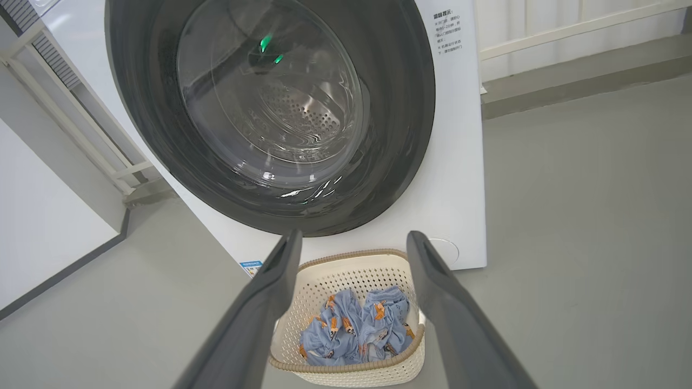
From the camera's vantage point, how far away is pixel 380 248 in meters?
0.552

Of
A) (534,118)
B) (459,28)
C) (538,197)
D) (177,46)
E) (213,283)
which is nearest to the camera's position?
(459,28)

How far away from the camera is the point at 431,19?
302mm

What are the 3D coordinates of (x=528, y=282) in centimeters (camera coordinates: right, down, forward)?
(35.7, 17.4, 51.1)

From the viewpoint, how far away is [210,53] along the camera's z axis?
38.9 centimetres

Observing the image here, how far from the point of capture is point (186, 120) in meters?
0.434

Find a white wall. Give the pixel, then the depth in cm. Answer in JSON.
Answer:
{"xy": [48, 232], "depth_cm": 113.3}

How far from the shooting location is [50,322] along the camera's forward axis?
93.6 cm

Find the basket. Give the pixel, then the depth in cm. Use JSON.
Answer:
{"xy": [335, 270], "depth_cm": 57.6}

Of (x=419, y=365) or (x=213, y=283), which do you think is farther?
(x=213, y=283)

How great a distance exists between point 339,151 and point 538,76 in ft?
3.476

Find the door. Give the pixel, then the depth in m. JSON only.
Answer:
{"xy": [400, 135], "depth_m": 0.359}

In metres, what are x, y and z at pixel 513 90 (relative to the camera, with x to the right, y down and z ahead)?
(0.660, -0.402, 1.026)

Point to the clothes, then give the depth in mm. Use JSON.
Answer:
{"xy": [353, 324], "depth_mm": 487}

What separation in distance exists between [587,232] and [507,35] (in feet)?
2.642

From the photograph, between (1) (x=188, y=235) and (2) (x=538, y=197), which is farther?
(1) (x=188, y=235)

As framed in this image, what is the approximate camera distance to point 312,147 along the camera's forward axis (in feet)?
1.575

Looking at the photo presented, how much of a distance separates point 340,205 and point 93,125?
1.496 meters

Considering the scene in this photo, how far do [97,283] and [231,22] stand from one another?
4.104ft

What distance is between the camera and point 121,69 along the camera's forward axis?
36.6cm

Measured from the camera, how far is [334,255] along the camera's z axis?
0.576 meters
